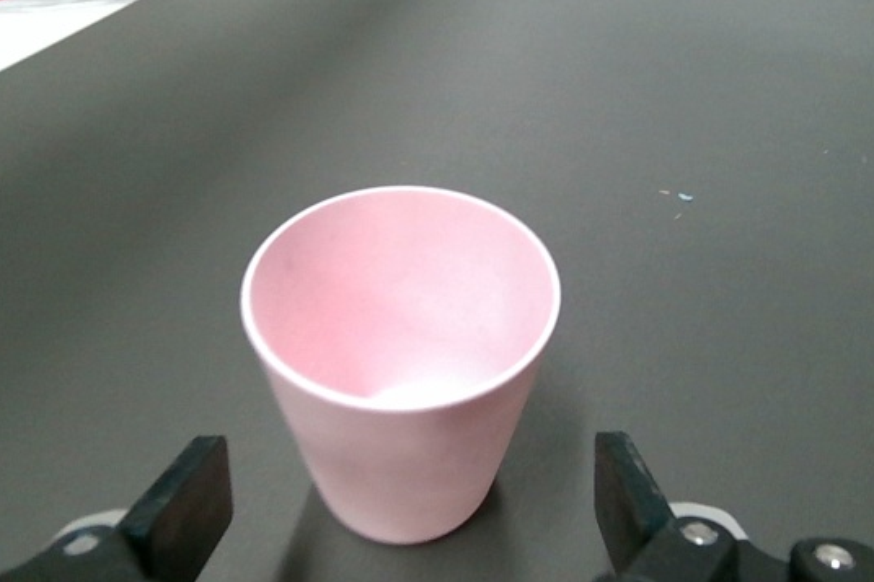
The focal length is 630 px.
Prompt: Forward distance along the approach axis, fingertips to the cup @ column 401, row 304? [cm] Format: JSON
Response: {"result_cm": 3.4}

